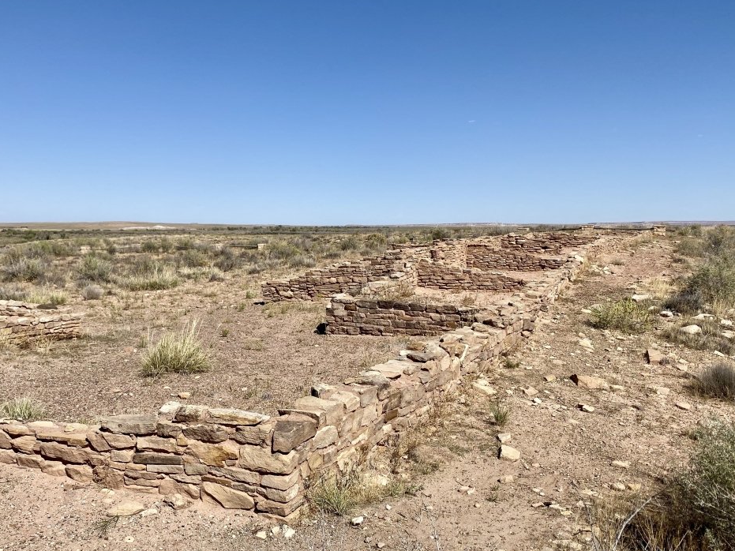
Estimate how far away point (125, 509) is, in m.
3.672
